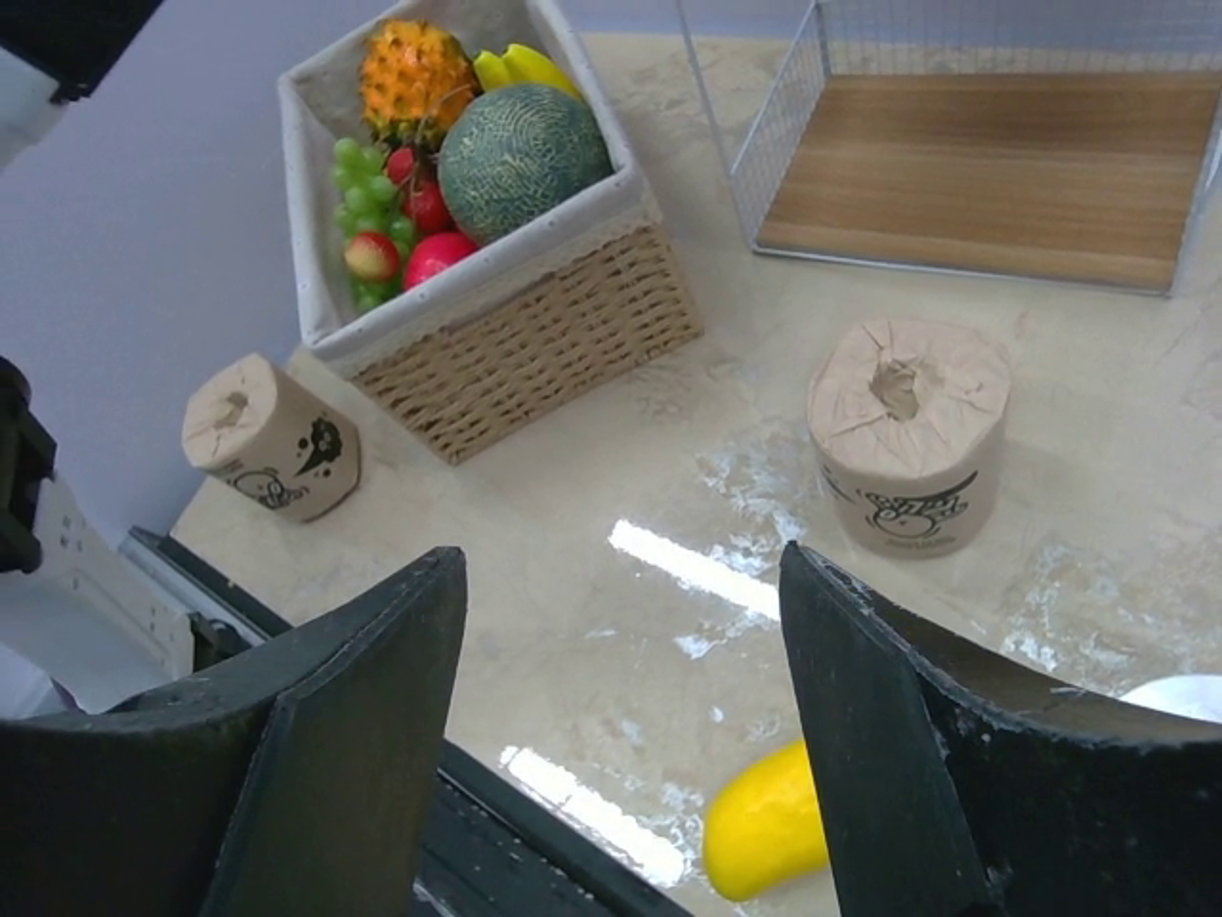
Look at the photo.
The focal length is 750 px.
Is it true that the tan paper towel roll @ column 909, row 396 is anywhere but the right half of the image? No.
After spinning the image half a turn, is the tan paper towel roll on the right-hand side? No.
